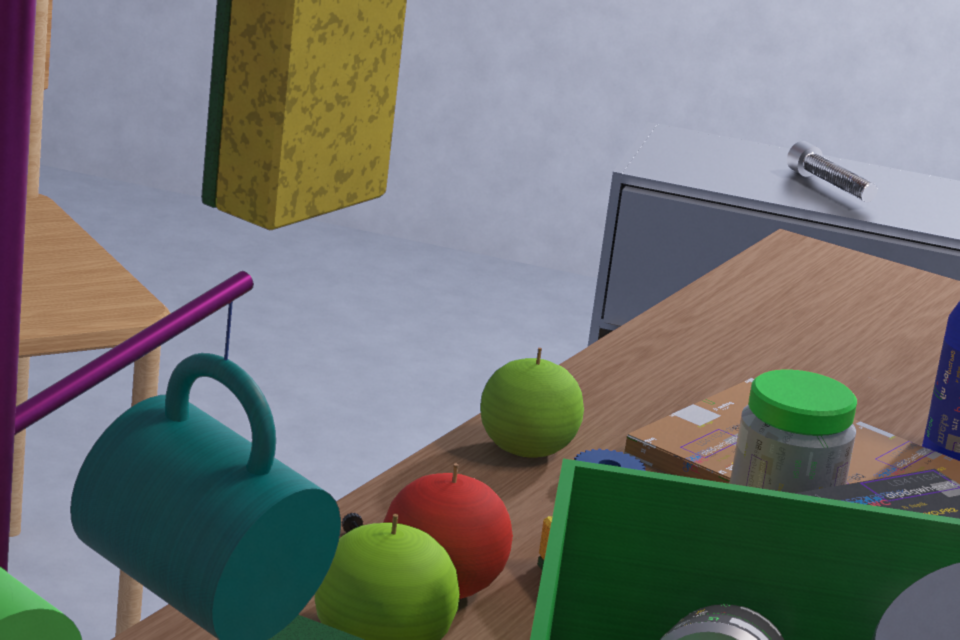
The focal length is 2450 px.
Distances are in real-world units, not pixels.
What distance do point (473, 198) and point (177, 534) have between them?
3.281 m

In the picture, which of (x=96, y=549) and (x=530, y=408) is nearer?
(x=96, y=549)

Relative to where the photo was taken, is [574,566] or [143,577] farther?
[574,566]

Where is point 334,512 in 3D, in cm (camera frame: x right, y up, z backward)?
(-6.0, -8.0, -101.5)

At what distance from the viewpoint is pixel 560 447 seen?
4.805 feet

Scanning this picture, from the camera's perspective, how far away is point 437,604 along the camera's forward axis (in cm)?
120.7

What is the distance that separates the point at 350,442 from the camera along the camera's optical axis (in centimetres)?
351.0

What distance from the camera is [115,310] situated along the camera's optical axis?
267.2 centimetres

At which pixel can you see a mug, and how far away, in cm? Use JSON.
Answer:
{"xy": [207, 508], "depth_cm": 98.0}

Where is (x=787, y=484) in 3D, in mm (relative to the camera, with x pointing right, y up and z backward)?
(168, -90, -1341)

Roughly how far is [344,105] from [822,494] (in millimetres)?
540

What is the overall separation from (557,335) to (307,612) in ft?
8.907

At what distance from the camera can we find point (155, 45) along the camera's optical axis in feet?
14.118

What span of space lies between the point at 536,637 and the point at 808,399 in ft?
1.179

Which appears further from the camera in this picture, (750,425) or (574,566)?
(750,425)

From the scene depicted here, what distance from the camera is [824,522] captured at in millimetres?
1189

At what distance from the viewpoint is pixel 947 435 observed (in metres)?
1.523

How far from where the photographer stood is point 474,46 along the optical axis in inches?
163.52
